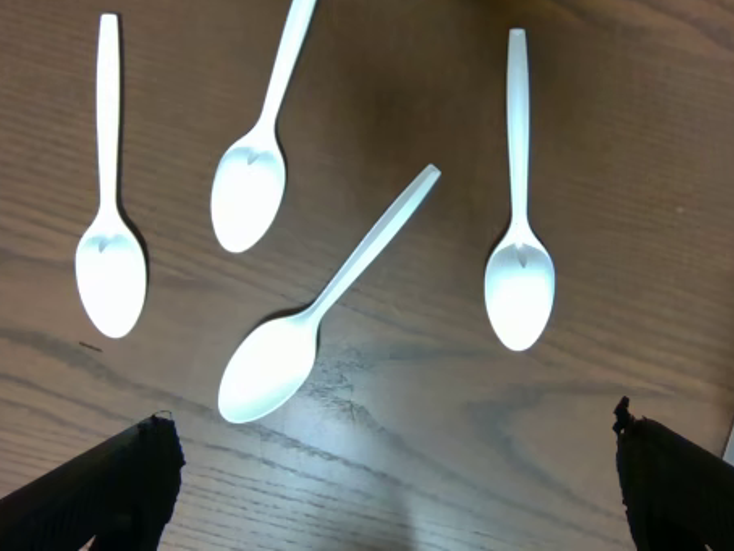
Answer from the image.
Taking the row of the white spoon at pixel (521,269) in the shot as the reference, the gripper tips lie below it.
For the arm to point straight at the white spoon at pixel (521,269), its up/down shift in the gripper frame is 5.5 centimetres down.
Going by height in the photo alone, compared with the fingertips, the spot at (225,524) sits lower.
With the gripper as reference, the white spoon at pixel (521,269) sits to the right.
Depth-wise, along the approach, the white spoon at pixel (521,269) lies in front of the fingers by 17.9 centimetres.
